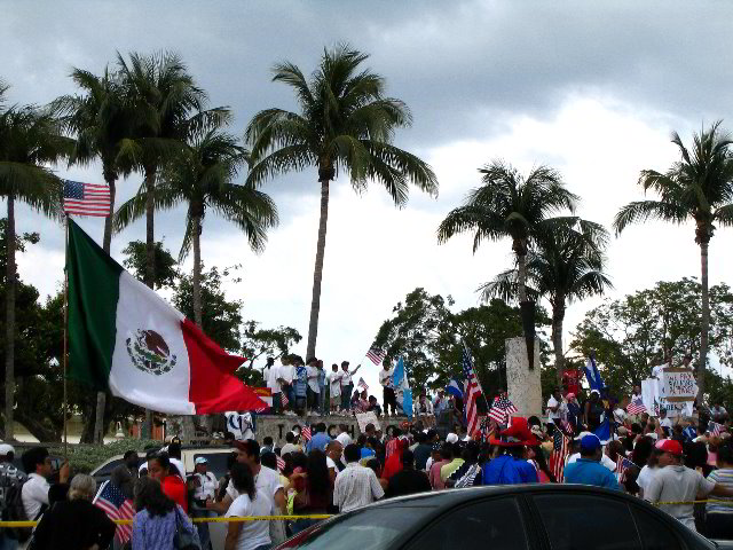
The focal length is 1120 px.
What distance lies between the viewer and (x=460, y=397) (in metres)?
30.4

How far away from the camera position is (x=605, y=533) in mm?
7078

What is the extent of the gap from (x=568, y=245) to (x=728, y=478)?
28.4 metres

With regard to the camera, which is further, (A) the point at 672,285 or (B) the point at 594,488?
(A) the point at 672,285

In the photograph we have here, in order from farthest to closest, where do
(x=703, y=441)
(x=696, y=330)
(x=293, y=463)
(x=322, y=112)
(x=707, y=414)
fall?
(x=696, y=330) → (x=322, y=112) → (x=707, y=414) → (x=703, y=441) → (x=293, y=463)

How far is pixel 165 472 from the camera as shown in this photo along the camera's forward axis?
36.4 ft

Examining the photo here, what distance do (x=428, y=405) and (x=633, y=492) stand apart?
24394 millimetres

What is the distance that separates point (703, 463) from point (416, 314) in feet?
164

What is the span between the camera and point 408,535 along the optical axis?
639cm

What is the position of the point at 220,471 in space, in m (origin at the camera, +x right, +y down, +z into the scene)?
(-2.08, 2.79, 15.96)

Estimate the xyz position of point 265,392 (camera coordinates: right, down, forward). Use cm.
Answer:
(-254, 294, 2808)

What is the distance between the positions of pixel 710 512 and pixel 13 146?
89.7 feet

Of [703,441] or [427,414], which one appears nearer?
[703,441]

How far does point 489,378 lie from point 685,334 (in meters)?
11.8

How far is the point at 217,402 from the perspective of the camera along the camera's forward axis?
40.3 feet

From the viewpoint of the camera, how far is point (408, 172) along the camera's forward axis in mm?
35750

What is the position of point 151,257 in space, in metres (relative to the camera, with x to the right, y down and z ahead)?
(-6.92, -0.57, 36.19)

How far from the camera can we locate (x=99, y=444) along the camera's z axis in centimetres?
3378

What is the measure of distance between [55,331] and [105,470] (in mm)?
31035

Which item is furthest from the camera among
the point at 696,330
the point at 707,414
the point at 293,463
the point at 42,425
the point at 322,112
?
the point at 696,330

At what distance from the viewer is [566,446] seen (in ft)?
47.7

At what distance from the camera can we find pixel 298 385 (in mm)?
28922

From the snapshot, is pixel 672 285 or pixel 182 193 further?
pixel 672 285
